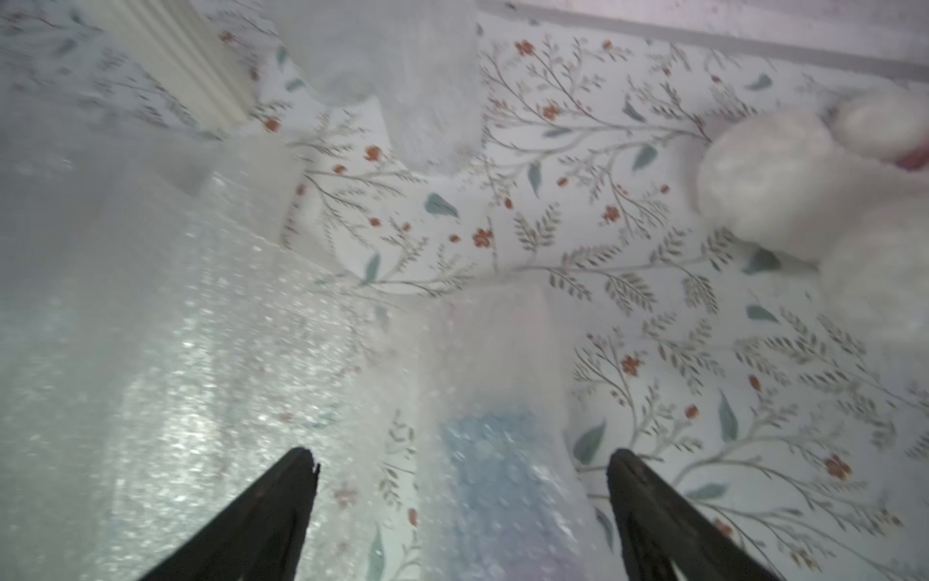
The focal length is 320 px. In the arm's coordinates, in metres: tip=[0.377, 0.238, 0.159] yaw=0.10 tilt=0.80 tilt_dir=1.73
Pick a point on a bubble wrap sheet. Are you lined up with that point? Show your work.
Bubble wrap sheet: pixel (191, 354)
Where the gripper would land if lowered vertically: (475, 433)
Gap right in the image ≈ -0.221 m
Gap up in the image ≈ 0.050 m
Image right, in the arm's axes = (cos(yaw), sin(yaw)) = (cos(0.10), sin(0.10)) = (0.995, 0.100)
Image up, in the arm's axes = (-sin(yaw), cos(yaw)) = (-0.100, 0.995)
Move = gap right × image right + gap up × image up = -0.221 × (0.995, 0.100) + 0.050 × (-0.100, 0.995) = (-0.225, 0.028) m
New position = tip + move = (0.377, 0.238) + (-0.225, 0.028) = (0.152, 0.266) m
Length of the move = √((-0.225)² + 0.028²) = 0.227 m
Lined up (within 0.02 m)? 0.227 ≥ 0.02, so no
